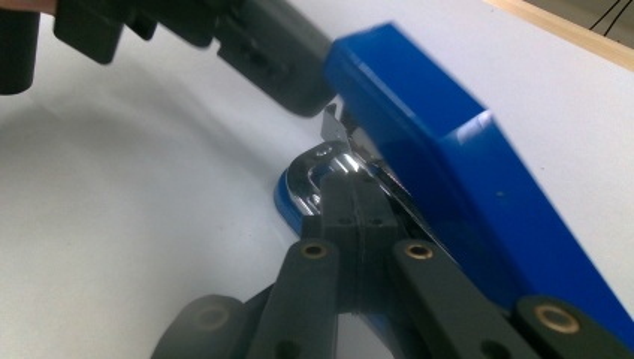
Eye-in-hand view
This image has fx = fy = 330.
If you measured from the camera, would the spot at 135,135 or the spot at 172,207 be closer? the spot at 172,207
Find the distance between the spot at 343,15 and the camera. 9.4 inches
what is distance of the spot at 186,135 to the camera 6.0 inches
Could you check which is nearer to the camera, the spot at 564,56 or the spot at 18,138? the spot at 18,138
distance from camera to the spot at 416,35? 9.1 inches
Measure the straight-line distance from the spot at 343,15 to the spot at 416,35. 2.2 inches
